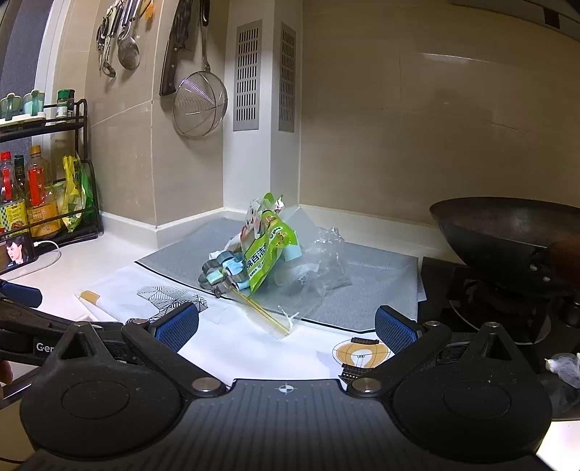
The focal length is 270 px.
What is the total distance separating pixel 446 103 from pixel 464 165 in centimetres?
16.1

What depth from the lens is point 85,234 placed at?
0.618 m

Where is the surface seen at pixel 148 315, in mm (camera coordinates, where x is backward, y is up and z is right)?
(-303, -93, -179)

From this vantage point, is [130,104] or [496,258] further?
[130,104]

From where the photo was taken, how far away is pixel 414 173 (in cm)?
60.7

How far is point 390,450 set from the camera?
1.39 inches

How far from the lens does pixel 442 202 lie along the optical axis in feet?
1.419

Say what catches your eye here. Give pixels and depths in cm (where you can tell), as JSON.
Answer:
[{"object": "white printed sheet", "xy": [232, 341], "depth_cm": 28.7}, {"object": "black wok", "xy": [508, 239]}, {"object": "strainer", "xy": [199, 105], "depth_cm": 52.7}]

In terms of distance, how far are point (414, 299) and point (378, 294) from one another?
2.74 inches

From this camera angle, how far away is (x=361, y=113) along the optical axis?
624mm

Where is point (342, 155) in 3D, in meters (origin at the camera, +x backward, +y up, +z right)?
(-0.682, 0.233, 0.138)

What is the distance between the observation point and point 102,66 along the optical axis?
503mm

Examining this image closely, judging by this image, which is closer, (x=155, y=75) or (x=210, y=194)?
(x=155, y=75)

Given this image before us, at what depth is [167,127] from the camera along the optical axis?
508 mm

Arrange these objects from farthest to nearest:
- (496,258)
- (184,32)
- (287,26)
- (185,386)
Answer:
1. (287,26)
2. (184,32)
3. (496,258)
4. (185,386)

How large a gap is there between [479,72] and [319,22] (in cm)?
45.7

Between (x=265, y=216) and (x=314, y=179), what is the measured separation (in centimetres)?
39.6

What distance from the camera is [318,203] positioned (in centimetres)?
75.4
